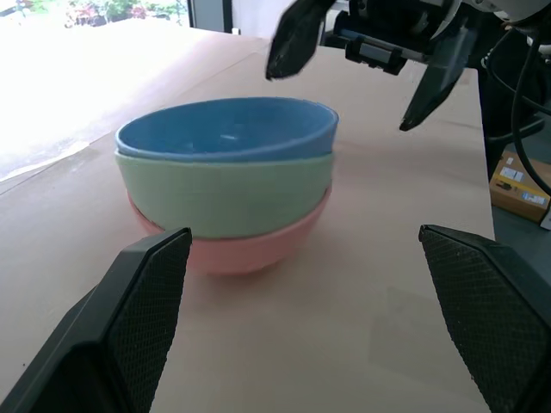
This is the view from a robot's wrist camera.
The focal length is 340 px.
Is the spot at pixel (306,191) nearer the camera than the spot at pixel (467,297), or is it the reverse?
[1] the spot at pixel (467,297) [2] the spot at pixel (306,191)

1

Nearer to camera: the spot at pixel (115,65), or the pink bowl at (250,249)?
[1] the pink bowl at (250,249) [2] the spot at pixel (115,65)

1

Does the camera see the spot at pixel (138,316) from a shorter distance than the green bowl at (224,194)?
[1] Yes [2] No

1

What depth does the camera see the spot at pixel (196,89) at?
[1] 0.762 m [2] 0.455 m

2

